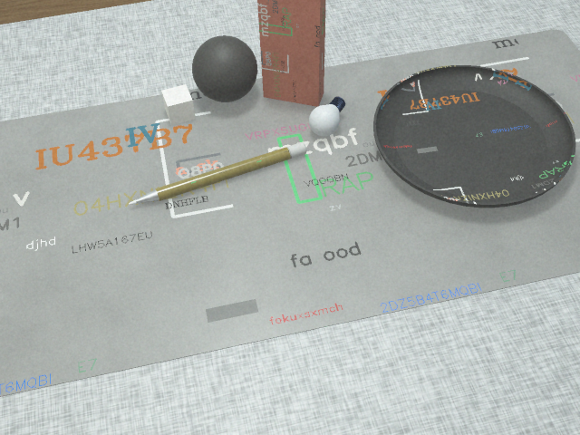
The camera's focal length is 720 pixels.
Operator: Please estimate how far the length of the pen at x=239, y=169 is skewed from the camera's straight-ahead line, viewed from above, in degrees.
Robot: 68°.
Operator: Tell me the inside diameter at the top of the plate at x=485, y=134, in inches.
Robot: 6.2 inches.
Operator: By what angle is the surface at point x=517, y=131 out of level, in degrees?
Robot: 0°.
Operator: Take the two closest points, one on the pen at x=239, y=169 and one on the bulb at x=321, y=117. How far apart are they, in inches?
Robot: 0.6 inches.
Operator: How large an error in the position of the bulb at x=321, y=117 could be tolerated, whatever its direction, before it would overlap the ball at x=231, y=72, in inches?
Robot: 2.3 inches.
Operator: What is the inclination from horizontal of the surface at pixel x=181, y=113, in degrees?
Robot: 90°.
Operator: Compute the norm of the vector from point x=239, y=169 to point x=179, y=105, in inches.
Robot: 3.3 inches.
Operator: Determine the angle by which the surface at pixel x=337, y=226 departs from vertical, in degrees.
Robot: 90°.
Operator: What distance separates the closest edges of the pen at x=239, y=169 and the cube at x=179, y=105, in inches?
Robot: 2.8 inches.
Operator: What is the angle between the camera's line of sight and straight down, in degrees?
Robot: 39°.
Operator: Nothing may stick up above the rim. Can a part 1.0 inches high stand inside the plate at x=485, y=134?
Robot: Nope.
